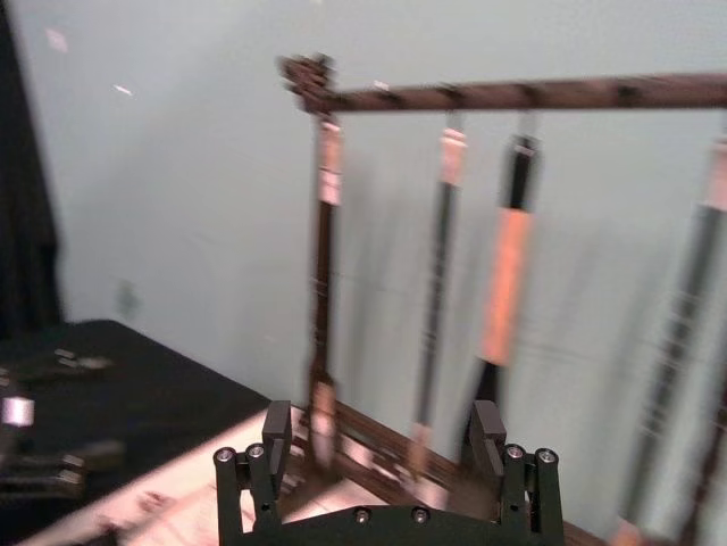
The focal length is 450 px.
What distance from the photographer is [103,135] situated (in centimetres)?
81.6

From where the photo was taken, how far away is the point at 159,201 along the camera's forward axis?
73.1 cm

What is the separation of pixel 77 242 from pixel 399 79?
2.800ft

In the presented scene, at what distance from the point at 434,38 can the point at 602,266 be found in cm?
23.8

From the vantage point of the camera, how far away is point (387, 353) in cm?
48.0

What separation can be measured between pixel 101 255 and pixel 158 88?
1.325ft

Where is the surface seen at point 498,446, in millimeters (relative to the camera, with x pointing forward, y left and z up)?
(146, -45, -57)

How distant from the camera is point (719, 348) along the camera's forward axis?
0.959ft

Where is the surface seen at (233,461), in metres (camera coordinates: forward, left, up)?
(0.135, 0.038, -0.057)

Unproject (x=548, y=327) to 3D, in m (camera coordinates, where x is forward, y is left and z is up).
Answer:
(0.362, -0.152, -0.044)

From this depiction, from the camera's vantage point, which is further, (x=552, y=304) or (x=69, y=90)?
(x=69, y=90)

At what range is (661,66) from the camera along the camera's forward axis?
0.951 ft

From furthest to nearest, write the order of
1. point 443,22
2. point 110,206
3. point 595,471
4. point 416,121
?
point 110,206, point 416,121, point 443,22, point 595,471

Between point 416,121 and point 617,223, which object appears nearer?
point 617,223

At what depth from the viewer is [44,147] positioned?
94.8cm

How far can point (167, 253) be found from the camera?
0.744m

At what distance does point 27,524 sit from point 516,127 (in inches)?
20.74

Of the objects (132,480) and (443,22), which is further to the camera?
(132,480)

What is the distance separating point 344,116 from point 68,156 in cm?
75.3

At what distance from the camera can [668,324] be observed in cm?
30.8

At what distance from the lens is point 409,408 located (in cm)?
46.9

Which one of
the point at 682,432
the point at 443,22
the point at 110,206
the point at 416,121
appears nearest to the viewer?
the point at 682,432

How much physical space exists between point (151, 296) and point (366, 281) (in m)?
0.504
